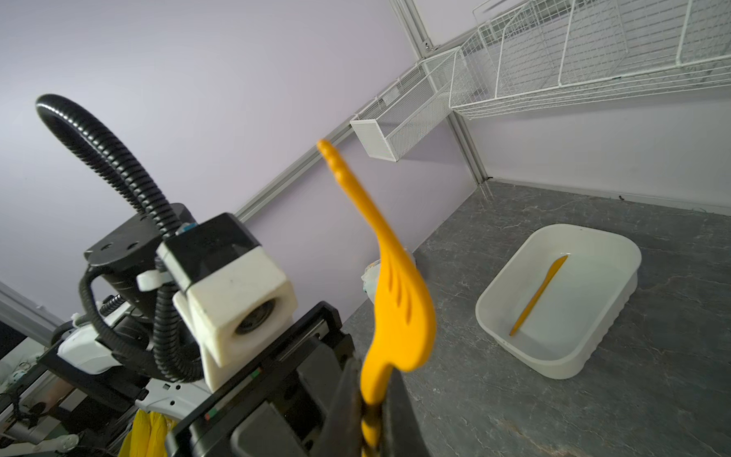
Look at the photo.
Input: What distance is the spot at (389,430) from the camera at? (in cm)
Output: Depth: 6.5 centimeters.
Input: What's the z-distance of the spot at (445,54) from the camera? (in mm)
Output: The depth is 649 millimeters.
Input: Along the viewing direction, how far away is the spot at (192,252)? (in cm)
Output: It's about 10.5 centimeters away.
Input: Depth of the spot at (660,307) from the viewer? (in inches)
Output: The camera is 15.6 inches from the spot at (660,307).
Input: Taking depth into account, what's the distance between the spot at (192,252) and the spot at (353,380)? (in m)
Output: Roughly 0.073 meters.
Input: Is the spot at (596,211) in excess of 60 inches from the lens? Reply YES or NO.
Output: NO.
